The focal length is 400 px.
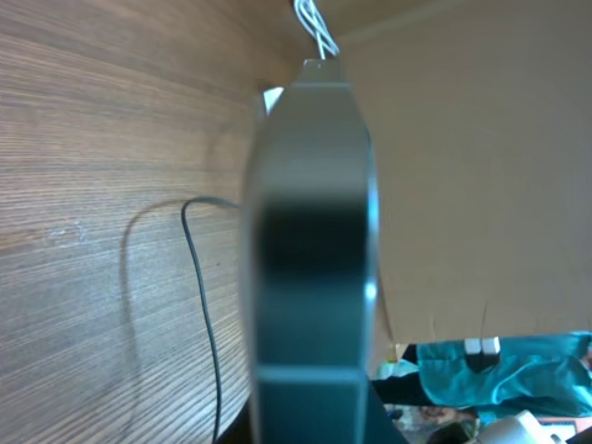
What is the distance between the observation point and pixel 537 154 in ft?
2.611

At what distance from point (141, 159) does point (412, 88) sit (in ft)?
2.266

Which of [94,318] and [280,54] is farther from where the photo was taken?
[280,54]

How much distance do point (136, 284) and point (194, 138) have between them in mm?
183

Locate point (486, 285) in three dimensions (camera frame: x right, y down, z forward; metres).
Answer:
(0.433, 0.145, 0.883)

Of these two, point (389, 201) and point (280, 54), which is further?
point (389, 201)

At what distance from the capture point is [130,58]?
15.76 inches

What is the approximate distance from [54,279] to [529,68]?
880 millimetres

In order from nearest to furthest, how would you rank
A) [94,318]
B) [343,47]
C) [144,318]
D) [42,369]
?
[42,369] → [94,318] → [144,318] → [343,47]

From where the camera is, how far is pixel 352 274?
0.052 m

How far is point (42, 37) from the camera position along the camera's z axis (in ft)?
1.066

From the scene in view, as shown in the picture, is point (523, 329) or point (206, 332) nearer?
point (206, 332)

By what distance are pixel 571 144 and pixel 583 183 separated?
8.1 centimetres

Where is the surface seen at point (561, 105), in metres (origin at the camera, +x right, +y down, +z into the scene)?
(0.530, -0.233, 0.763)

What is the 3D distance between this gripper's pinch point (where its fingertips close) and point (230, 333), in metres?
0.385

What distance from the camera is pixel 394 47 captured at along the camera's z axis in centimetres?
89.4

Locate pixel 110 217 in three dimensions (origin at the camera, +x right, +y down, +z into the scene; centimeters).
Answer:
(-15.8, -0.4, 35.0)

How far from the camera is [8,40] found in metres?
0.302

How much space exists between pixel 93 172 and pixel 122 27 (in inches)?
6.21

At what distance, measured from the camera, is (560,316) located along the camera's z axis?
825mm

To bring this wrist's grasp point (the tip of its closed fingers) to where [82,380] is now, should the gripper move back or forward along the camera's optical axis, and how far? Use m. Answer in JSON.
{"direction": "forward", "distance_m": 0.209}

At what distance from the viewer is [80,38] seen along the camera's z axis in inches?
13.96

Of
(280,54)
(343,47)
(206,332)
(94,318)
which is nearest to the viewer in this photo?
(94,318)

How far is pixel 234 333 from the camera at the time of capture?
0.467 m

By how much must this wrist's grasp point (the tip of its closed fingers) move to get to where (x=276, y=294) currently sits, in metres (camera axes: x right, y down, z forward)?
(-0.007, -0.024, -0.042)

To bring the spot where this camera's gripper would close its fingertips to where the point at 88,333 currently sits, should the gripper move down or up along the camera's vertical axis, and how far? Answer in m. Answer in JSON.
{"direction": "down", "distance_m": 0.052}

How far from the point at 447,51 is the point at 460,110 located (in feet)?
0.428
